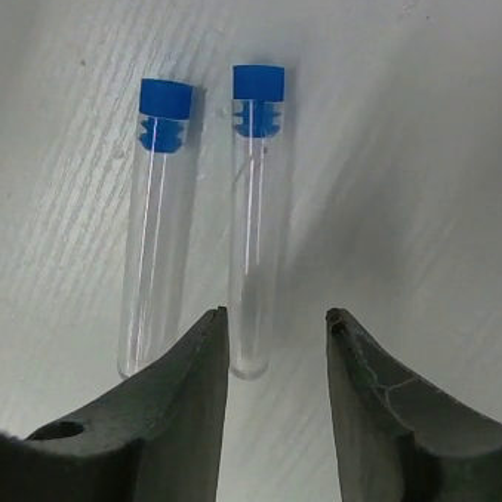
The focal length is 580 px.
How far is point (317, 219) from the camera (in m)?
0.156
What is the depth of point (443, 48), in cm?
14.3
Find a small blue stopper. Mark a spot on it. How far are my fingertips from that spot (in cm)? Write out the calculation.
Where the fingertips would meet: at (277, 320), depth ≈ 14.9 cm
Small blue stopper: at (252, 82), depth ≈ 14.0 cm
Forward = object depth - fingertip depth = 14.0 - 14.9 = -0.9 cm
Right of the fingertips ≈ -0.6 cm
Down from the fingertips ≈ -5.9 cm
Distance = √(forward² + right² + down²) = √((-0.9)² + (-0.6)² + (-5.9)²) = 6.0 cm
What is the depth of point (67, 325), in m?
0.168
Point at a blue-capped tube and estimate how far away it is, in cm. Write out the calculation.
Position in the image: (160, 187)
Opposite edges: (127, 227), (186, 231)
Apparent size = √((186 - 127)² + (231 - 227)²) = 59 px
Actual size ≈ 1.6 cm
Depth = focal length × actual size / apparent size = 580 × 1.6 / 59 = 15.7 cm
